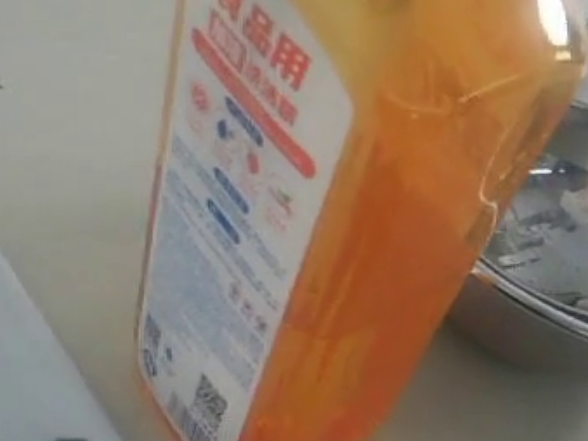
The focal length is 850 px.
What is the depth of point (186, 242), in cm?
26.1
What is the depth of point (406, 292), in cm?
24.4
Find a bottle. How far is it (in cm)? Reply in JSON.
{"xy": [368, 89], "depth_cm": 17.9}
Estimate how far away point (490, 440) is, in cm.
36.3
